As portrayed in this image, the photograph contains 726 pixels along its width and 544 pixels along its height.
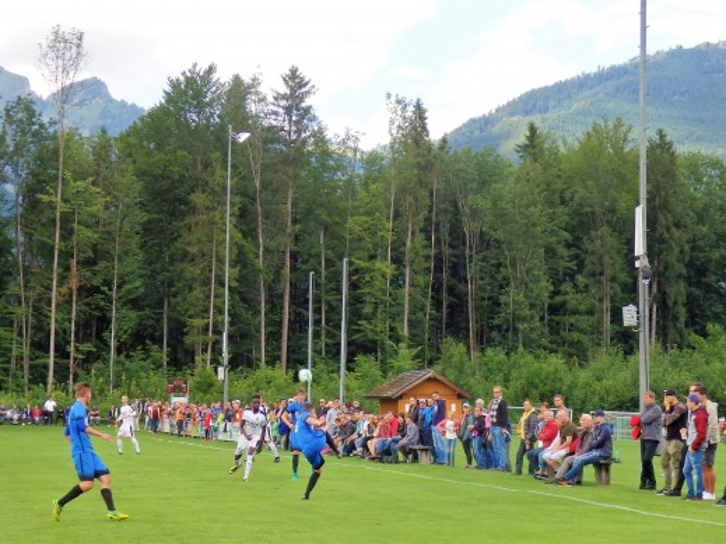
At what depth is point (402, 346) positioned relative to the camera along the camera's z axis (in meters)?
75.1

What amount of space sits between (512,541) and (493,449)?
48.1 ft

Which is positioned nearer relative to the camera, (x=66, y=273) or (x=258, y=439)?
(x=258, y=439)

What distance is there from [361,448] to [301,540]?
2190cm

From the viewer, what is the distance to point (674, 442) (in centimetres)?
2088

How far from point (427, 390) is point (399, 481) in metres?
22.6

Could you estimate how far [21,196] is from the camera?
255ft

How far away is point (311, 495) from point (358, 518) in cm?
381

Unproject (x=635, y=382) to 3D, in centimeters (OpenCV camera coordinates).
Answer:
(1292, 524, 5363)

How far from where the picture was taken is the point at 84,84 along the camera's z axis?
67969 millimetres

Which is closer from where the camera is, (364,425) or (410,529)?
(410,529)

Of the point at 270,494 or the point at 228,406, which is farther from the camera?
the point at 228,406

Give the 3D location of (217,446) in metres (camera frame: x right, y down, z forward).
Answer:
(-5.40, 6.49, 42.07)

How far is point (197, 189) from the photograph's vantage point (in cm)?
7883

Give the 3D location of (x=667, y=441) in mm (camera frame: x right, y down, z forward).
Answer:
(5676, 3150, 21068)

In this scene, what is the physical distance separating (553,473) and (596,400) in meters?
31.4

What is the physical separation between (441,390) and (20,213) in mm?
41583

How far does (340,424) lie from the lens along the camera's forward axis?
122 feet

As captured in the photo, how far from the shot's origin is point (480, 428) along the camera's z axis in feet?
93.5

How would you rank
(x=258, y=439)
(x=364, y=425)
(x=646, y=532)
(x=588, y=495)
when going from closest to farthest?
(x=646, y=532) → (x=588, y=495) → (x=258, y=439) → (x=364, y=425)

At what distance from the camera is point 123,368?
78031mm

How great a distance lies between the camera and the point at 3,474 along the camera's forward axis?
25.6m

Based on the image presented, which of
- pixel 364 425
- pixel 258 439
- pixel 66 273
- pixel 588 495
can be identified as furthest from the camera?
pixel 66 273
